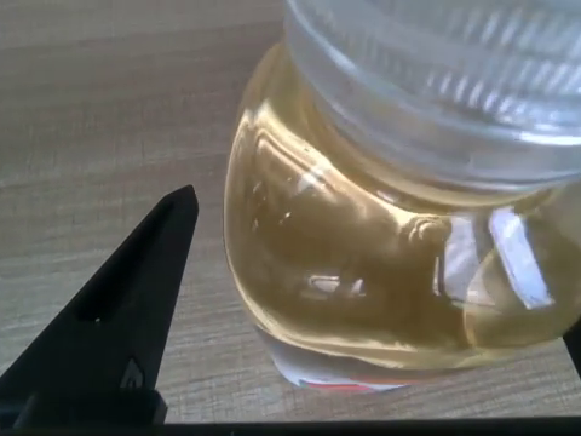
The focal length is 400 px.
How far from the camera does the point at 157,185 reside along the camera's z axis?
216 millimetres

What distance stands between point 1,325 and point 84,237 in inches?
1.97

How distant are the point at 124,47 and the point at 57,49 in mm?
38

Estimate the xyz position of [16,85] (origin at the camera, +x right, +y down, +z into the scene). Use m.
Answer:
(-0.157, -0.076, 0.236)

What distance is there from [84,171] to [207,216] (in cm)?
7.1

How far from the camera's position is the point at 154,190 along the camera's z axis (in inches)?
8.46

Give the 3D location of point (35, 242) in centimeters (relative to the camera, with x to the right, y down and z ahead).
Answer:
(-12.5, 1.2, 20.1)

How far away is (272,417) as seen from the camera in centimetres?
17.2

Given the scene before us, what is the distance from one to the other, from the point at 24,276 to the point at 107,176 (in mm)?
62

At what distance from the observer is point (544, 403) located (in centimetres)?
17.3

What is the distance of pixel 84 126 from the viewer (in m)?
0.229

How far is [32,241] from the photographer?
0.661ft

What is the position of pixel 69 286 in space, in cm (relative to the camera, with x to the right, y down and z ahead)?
(-10.4, 3.2, 19.4)

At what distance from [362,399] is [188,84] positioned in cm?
20.1

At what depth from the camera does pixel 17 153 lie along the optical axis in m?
0.220

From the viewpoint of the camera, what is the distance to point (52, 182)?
21.4cm

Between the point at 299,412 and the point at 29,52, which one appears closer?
the point at 299,412

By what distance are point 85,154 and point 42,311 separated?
0.085m

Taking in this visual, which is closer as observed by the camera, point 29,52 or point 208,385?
point 208,385

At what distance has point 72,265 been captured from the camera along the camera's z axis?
197 millimetres
